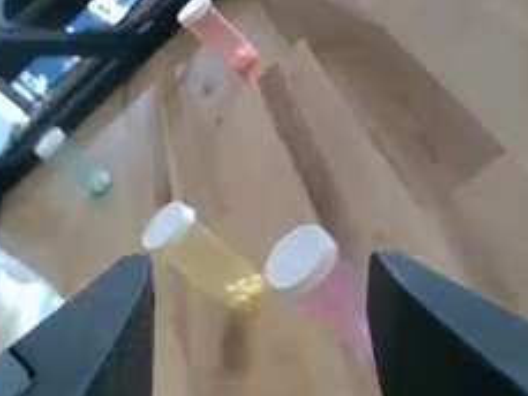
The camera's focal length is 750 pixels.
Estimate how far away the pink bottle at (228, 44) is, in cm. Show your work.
Physical size ≈ 6.7 cm
Edges: (187, 3), (253, 68)
Size in the image = sqrt((253 - 187)^2 + (68 - 3)^2) = 93 px
Depth = focal length * physical size / size in the image = 750 * 6.7 / 93 = 54.0 cm
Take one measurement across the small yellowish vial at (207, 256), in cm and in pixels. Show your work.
Physical size ≈ 6.8 cm
Edges: (152, 217), (262, 296)
Size in the image = sqrt((262 - 152)^2 + (296 - 217)^2) = 135 px
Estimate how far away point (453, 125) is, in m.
0.344
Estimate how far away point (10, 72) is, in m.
0.756
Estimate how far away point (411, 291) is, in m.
0.090
